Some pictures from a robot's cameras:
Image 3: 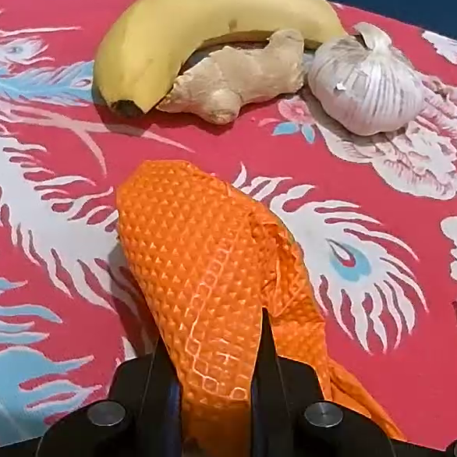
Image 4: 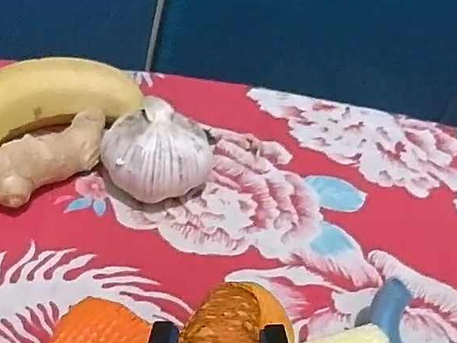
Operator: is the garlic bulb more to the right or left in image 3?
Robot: right
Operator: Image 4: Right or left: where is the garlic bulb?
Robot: left
